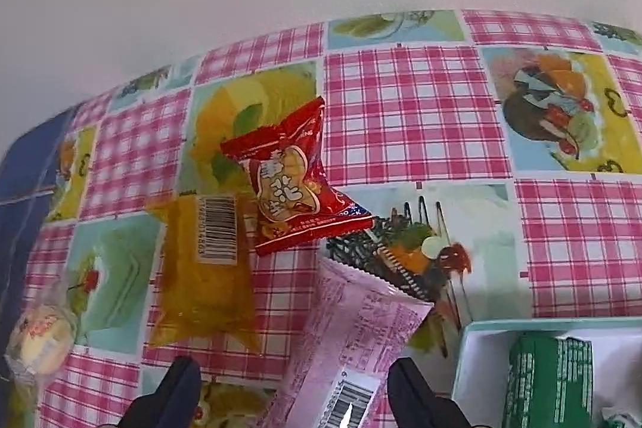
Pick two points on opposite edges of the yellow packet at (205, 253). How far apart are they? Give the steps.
Actual span: about 8.3 cm
Edges: (204, 338), (207, 195)
Apparent span = sqrt((207 - 204)^2 + (338 - 195)^2) = 143 px
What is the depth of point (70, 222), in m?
0.32
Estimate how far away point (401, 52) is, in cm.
24.1
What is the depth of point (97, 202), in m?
0.32
